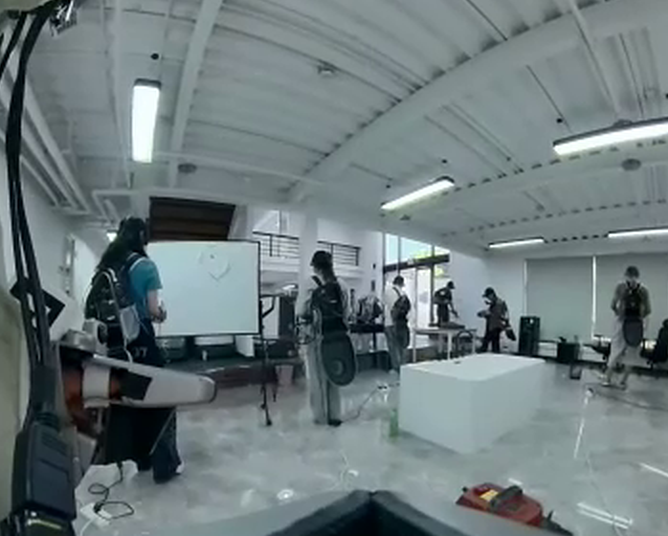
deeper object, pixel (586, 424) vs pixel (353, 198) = pixel (353, 198)
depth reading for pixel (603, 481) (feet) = 3.1
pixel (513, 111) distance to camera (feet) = 7.9
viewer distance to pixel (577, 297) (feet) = 14.5
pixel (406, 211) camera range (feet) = 16.2
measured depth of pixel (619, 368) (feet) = 10.1
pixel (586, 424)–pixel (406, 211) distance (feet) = 13.4
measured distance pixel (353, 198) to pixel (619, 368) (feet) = 16.9
